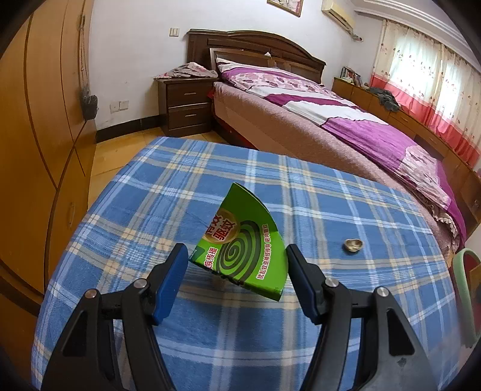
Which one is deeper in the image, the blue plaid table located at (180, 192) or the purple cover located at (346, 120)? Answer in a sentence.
Depth comparison of the purple cover located at (346, 120) and the blue plaid table located at (180, 192): the farther is the purple cover.
